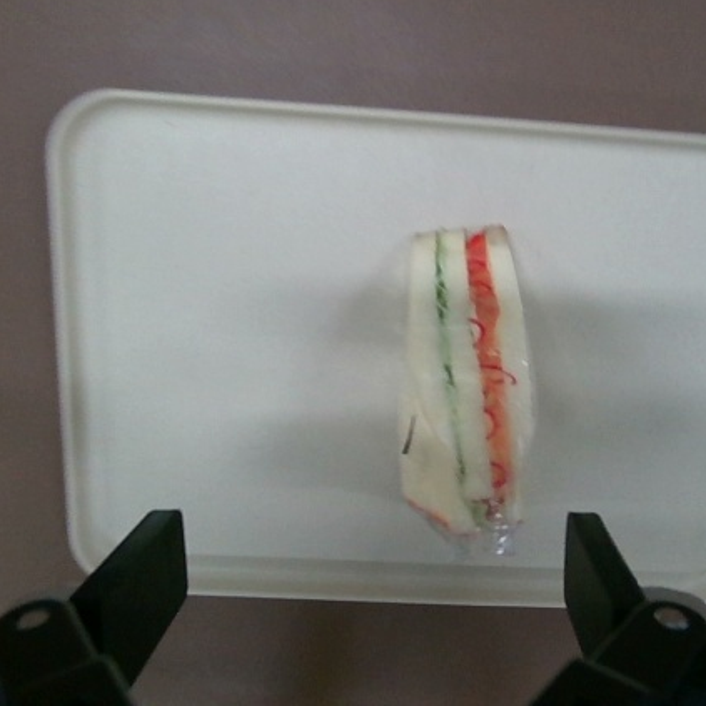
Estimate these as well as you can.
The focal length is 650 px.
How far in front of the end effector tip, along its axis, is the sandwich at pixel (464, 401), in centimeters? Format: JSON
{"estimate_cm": 12.7}

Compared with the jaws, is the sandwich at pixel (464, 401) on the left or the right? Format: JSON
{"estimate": "right"}

